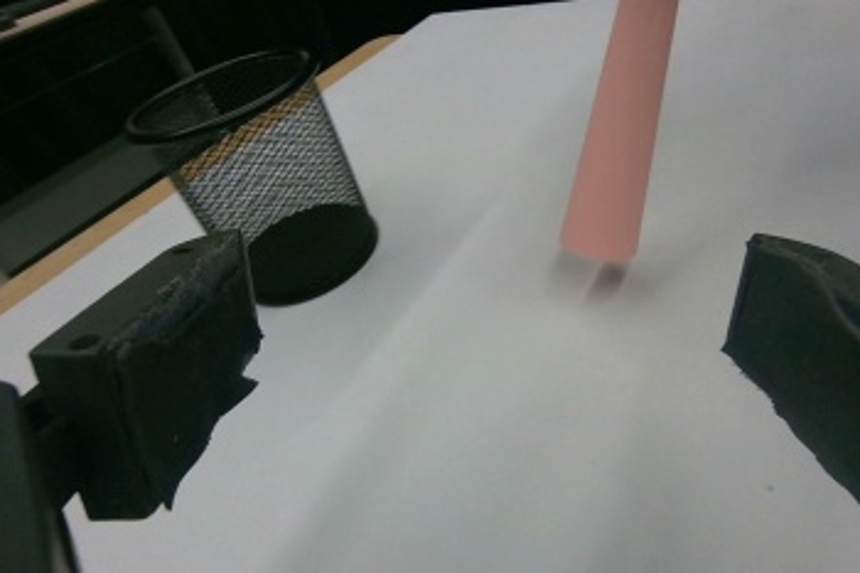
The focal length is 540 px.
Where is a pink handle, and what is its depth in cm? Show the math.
Pixel: (615, 119)
Endpoints: (587, 126), (655, 139)
Apparent size = √((655 − 587)² + (139 − 126)²) = 69 px
Actual size ≈ 2.5 cm
Depth = focal length × actual size / apparent size = 540 × 2.5 / 69 = 19.6 cm
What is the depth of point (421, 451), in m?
0.188
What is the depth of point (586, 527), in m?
0.155
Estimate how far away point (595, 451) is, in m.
0.172
